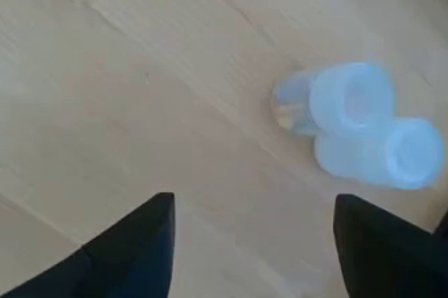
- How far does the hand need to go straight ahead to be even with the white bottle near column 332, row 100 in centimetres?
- Estimated 8.8 cm.
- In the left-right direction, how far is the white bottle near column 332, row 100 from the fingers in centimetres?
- Probably 4.1 cm right.
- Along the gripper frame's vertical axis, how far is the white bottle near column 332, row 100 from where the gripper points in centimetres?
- I'd say 0.7 cm up.
